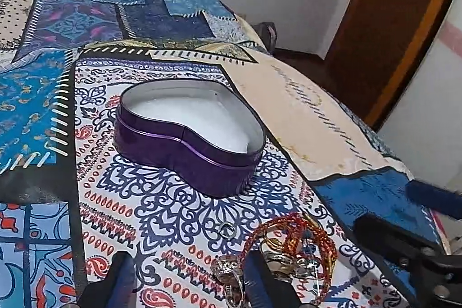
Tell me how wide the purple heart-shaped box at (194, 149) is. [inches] About 3.9 inches, judging by the image.
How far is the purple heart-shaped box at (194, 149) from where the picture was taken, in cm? 16.4 centimeters.
